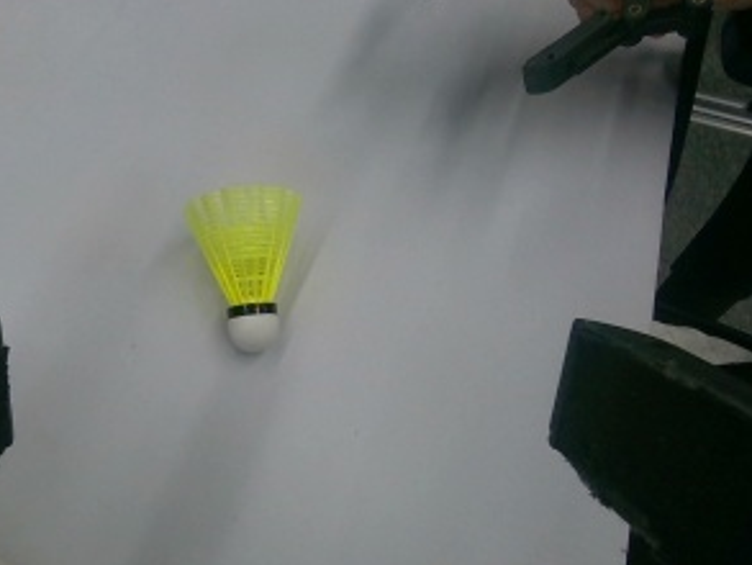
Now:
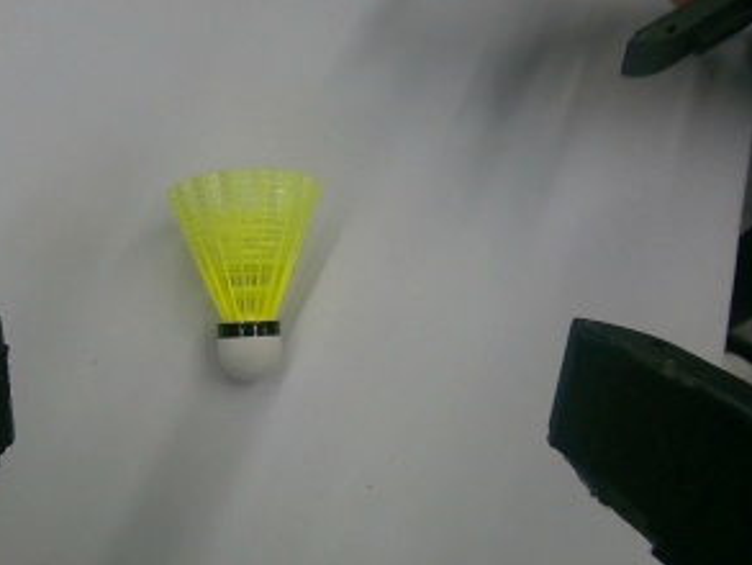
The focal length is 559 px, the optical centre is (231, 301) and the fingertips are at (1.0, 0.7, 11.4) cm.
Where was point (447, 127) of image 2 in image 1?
[411, 147]
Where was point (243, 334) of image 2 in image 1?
[247, 313]
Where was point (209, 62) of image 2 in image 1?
[214, 107]
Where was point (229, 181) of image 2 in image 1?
[228, 195]
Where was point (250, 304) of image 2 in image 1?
[251, 290]
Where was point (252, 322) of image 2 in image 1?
[254, 304]
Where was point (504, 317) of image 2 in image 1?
[465, 304]
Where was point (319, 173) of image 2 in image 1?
[304, 190]
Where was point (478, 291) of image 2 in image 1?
[442, 283]
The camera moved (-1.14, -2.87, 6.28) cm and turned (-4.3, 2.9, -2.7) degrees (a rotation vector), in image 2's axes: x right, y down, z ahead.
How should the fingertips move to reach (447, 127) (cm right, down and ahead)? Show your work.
Same point in image 1: (411, 147)
Lens distortion: small
Without the rotation = (411, 147) rotated by (4.3, -2.9, 2.7) degrees = (392, 112)
Disparity in x = 392 - 447 = -55 px
Pixels from centre = 392 - 231 = 161 px
Depth = (focal length · move right - pixels from centre · move ahead) / disparity = (559 · (-1.14) - 161 · 6.28) / (-55) = (-637.26 - 1011.08) / (-55) = -1648.34 / (-55) = 30.0 cm
Right of the camera = (x - centre x) · depth / focal length = (447 - 231) · 30.0 / 559 = 11.6 cm
Down from the camera = (y - centre y) · depth / focal length = (127 - 301) · 30.0 / 559 = -9.3 cm
From the fingertips = (right, down, depth) - fingertips = (11.6, -9.3, 30.0) - (1.0, 0.7, 11.4) = (10.6, -10.0, 18.6) cm
Between the fingers? no
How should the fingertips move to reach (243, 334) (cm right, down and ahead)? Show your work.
Same point in image 1: (247, 313)
Lens distortion: small
Without the rotation = (247, 313) rotated by (4.3, -2.9, 2.7) degrees = (219, 271)
Disparity in y = 271 - 334 = -63 px
Pixels from centre = 271 - 301 = -30 px
Depth = (focal length · move down - pixels from centre · move ahead) / disparity = (559 · (-2.87) - (-30) · 6.28) / (-63) = (-1604.33 - (-188.4)) / (-63) = -1415.93 / (-63) = 22.5 cm
Right of the camera = (x - centre x) · depth / focal length = (243 - 231) · 22.5 / 559 = 0.5 cm
Down from the camera = (y - centre y) · depth / focal length = (334 - 301) · 22.5 / 559 = 1.3 cm
From the fingertips = (right, down, depth) - fingertips = (0.5, 1.3, 22.5) - (1.0, 0.7, 11.4) = (-0.5, 0.6, 11.1) cm
Between the fingers? no
